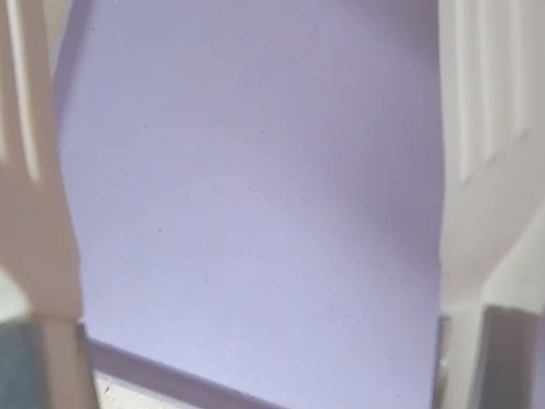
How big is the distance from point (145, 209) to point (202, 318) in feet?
0.160

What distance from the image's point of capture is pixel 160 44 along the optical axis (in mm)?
235

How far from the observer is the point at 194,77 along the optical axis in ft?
0.762

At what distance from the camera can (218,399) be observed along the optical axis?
222 mm

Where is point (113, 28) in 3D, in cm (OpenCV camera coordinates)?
(-6.7, -6.9, 23.8)

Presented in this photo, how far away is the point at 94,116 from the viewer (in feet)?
0.776

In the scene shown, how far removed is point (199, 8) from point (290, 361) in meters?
0.140

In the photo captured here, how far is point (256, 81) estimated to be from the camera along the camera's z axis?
22.9 centimetres

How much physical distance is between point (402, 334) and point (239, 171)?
0.292 feet

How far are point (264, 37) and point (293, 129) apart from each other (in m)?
0.037

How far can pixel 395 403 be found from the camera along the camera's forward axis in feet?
0.705

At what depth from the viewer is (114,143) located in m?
0.235

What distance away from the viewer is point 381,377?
8.51 inches

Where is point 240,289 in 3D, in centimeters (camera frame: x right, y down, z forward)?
(-1.3, 3.3, 22.5)

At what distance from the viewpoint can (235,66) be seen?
230 millimetres

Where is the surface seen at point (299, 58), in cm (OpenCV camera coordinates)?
(1.1, -5.4, 22.7)
